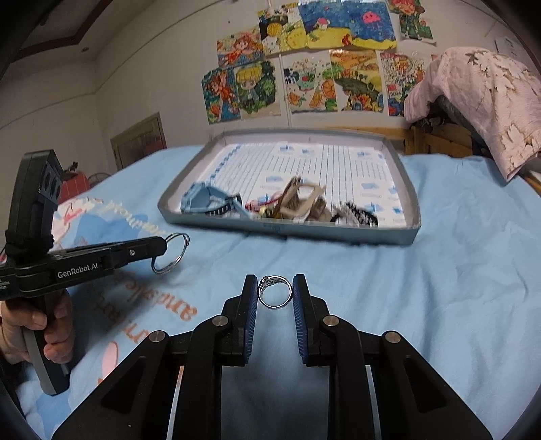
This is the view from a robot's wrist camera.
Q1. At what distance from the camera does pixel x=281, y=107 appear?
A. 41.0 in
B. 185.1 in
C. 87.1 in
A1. A. 41.0 in

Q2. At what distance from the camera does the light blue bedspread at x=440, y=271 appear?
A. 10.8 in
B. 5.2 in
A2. B. 5.2 in

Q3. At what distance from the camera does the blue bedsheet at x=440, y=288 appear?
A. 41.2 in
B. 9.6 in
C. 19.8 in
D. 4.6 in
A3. D. 4.6 in

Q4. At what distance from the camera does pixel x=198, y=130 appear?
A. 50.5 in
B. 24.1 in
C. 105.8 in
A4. A. 50.5 in

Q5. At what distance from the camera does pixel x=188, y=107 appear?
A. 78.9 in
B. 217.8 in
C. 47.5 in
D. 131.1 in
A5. C. 47.5 in

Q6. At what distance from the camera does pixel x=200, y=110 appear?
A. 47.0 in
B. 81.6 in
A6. A. 47.0 in

